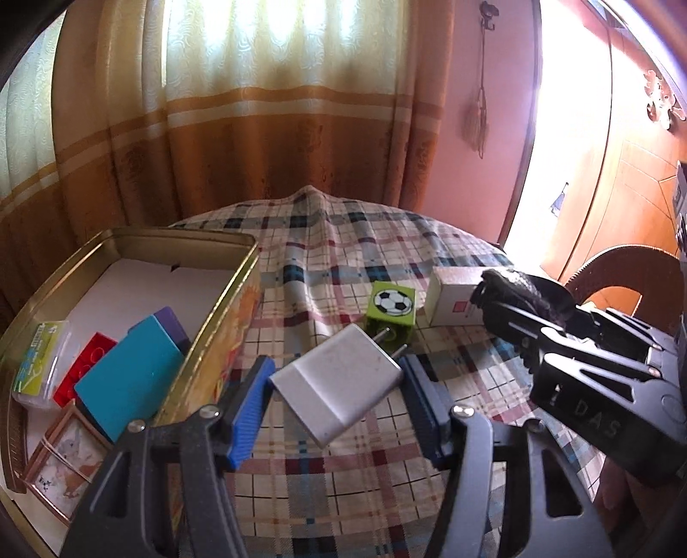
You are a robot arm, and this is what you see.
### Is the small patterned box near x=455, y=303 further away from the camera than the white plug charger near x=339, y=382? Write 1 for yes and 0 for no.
1

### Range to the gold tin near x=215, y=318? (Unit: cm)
Approx. 12.8 cm

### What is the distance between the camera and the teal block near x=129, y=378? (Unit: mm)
Approx. 91 mm

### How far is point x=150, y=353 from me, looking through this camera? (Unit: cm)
Approx. 10.1 cm

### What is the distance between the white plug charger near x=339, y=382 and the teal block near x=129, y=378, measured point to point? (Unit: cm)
Approx. 10.0 cm

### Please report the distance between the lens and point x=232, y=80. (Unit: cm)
Approx. 37.5 cm

